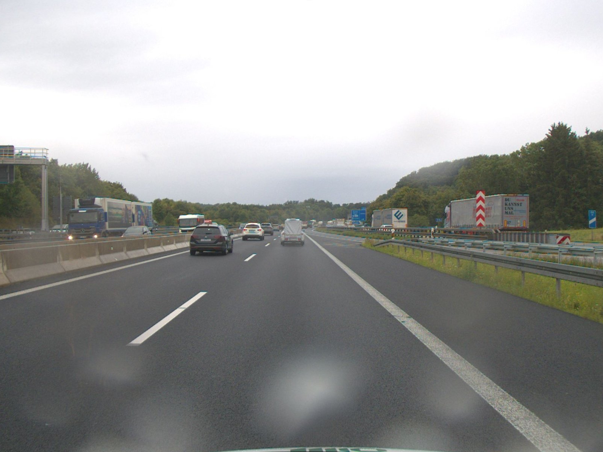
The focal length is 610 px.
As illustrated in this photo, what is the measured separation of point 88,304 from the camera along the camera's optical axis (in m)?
11.7

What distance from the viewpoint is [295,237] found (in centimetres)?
4365

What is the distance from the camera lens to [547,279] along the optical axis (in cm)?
1620

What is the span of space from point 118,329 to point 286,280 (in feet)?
28.2

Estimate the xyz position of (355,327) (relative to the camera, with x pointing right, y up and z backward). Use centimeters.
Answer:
(82, -147, -921)

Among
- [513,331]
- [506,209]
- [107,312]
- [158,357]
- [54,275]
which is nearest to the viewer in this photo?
[158,357]

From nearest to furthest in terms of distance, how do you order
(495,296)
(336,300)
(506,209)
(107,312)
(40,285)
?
(107,312)
(336,300)
(495,296)
(40,285)
(506,209)

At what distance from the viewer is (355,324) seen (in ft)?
31.0

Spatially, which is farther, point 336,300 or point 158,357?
point 336,300

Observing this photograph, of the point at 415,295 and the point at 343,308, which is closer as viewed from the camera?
the point at 343,308

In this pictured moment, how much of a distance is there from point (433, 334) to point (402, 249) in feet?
88.2

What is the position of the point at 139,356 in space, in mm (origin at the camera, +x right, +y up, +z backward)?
(-1894, -1457, -7149)

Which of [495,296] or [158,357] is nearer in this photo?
[158,357]

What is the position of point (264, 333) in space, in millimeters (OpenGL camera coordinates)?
(-538, -1479, -8777)

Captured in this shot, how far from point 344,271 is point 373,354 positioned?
42.4 feet

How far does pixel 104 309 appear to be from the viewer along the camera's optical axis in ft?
36.1

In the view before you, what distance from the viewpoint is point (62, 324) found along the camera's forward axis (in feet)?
30.7

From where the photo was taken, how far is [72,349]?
7472 mm

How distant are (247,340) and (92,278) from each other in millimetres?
10195

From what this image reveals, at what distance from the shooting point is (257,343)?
312 inches

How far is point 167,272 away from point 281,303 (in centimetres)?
812

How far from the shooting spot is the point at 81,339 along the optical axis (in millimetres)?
8146

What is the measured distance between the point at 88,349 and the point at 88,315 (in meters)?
2.71
